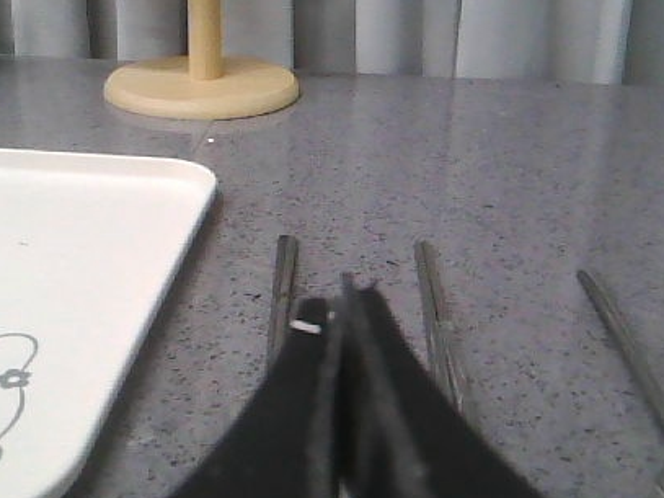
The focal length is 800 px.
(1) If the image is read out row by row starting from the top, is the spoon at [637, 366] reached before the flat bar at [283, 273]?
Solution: no
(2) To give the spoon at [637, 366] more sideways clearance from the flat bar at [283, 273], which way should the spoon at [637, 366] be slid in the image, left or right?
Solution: right
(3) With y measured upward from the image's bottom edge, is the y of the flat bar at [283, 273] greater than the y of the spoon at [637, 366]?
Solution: yes
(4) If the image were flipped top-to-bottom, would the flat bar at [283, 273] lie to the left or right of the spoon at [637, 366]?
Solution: left
